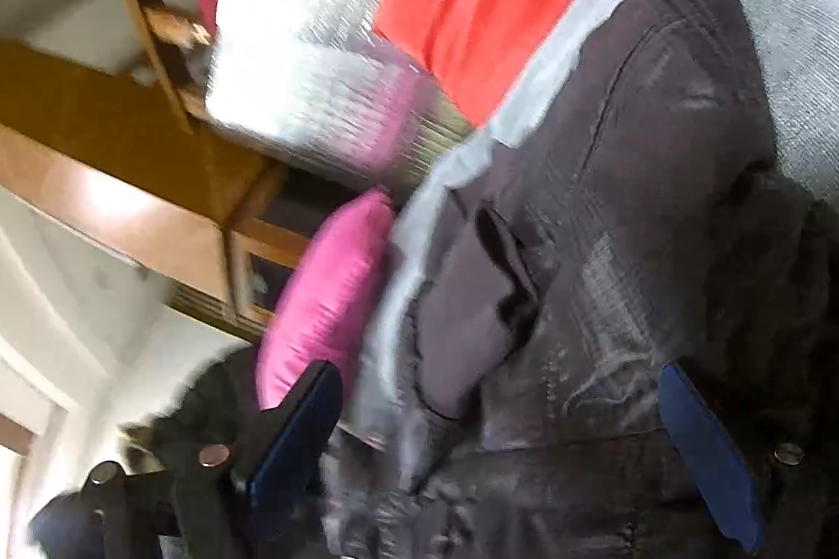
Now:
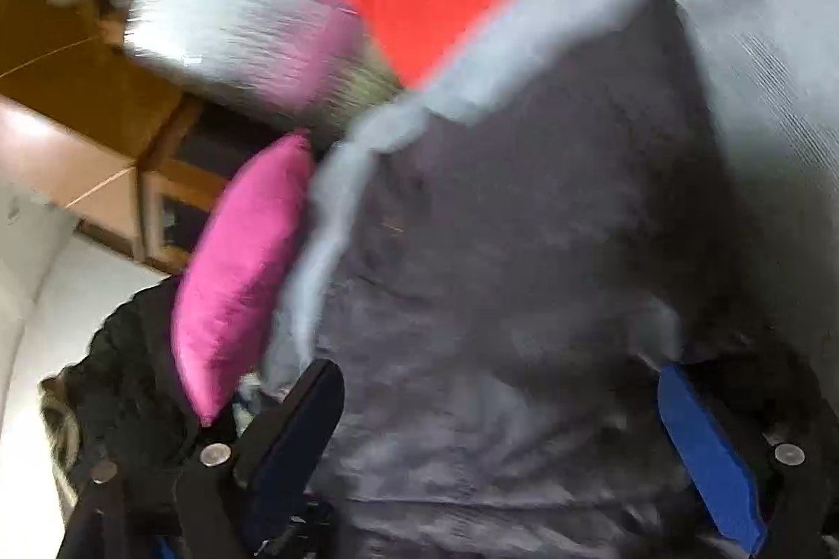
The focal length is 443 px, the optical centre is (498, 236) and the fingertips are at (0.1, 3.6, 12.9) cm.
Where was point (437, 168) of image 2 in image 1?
[503, 192]
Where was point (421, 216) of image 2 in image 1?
[488, 232]
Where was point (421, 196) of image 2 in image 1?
[487, 217]
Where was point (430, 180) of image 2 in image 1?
[495, 201]
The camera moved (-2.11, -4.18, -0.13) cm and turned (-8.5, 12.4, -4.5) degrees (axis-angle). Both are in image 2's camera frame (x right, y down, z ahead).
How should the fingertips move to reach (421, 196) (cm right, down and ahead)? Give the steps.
In image 1: (487, 217)
Lens distortion: small
Corrected for the turn = (487, 217) rotated by (8.5, -12.4, 4.5) degrees = (392, 144)
Disparity in y = 144 − 196 = -52 px
Pixels from centre = 144 − 236 = -92 px
Depth = (focal length × move down − pixels from centre × move ahead) ÷ disparity = (443 × (-4.18) − (-92) × (-0.13)) ÷ (-52) = (-1851.74 − 11.96) ÷ (-52) = -1863.7 ÷ (-52) = 35.8 cm
Right of the camera = (x − centre x) × depth ÷ focal length = (421 − 498) × 35.8 ÷ 443 = -6.2 cm
Down from the camera = (y − centre y) × depth ÷ focal length = (196 − 236) × 35.8 ÷ 443 = -3.2 cm
From the fingertips = (right, down, depth) − fingertips = (-6.2, -3.2, 35.8) − (0.1, 3.6, 12.9) = (-6.3, -6.8, 22.9) cm
Between the fingers? no
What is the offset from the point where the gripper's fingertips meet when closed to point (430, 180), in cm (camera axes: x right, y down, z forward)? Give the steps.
In image 1: (495, 201)
Lens distortion: small
Corrected for the turn = (495, 201) rotated by (8.5, -12.4, 4.5) degrees = (402, 128)
Disparity in y = 128 − 180 = -52 px
Pixels from centre = 128 − 236 = -108 px
Depth = (focal length × move down − pixels from centre × move ahead) ÷ disparity = (443 × (-4.18) − (-108) × (-0.13)) ÷ (-52) = (-1851.74 − 14.04) ÷ (-52) = -1865.78 ÷ (-52) = 35.9 cm
Right of the camera ≈ -5.6 cm
Down from the camera ≈ -4.7 cm
From the fingertips = (right, down, depth) − fingertips = (-5.6, -4.7, 35.9) − (0.1, 3.6, 12.9) = (-5.7, -8.3, 23.0) cm
Between the fingers? no
